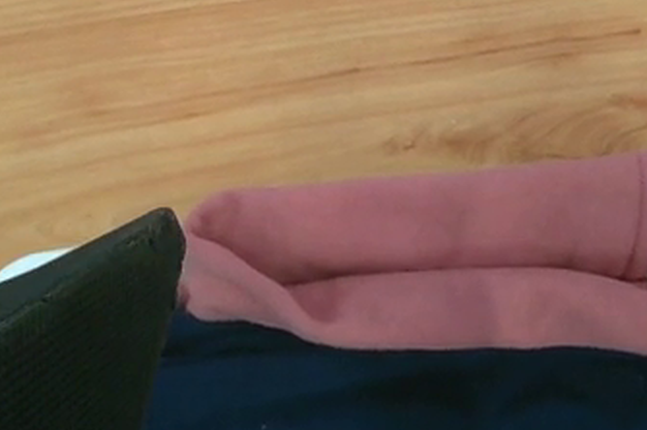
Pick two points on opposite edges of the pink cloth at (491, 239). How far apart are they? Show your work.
Actual span ≈ 4.9 cm
Endpoints: (488, 168), (496, 344)
Span in pixels = sqrt((496 - 488)^2 + (344 - 168)^2) = 176 px
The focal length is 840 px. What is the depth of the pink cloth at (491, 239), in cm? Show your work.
Distance from the camera = focal length * actual span / span in pixels = 840 * 4.9 / 176 = 23.4 cm
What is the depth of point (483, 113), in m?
0.354
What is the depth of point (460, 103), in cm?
35.6
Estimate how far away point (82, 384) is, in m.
0.108
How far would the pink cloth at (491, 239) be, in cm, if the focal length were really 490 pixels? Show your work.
Distance from the camera = focal length * actual span / span in pixels = 490 * 4.9 / 176 = 13.6 cm
